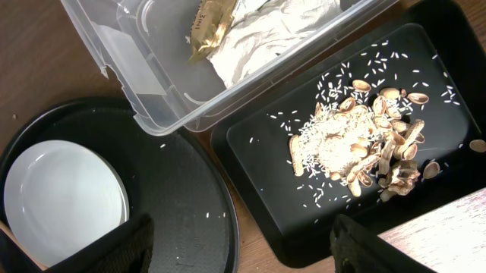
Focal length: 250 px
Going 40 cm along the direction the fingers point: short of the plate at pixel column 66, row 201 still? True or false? False
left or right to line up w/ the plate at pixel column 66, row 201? Looks like left.
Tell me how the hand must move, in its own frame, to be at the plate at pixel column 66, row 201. Move the gripper 25.1 cm left, 16.0 cm down and 20.5 cm forward.
